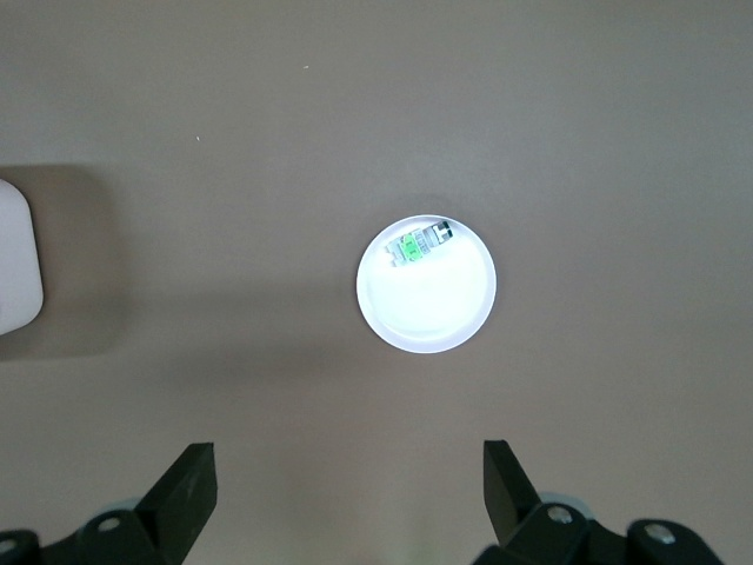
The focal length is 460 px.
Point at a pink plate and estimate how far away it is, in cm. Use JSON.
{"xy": [430, 311], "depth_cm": 62.3}
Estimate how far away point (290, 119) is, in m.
0.587
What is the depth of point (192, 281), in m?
0.615
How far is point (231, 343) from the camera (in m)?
0.628
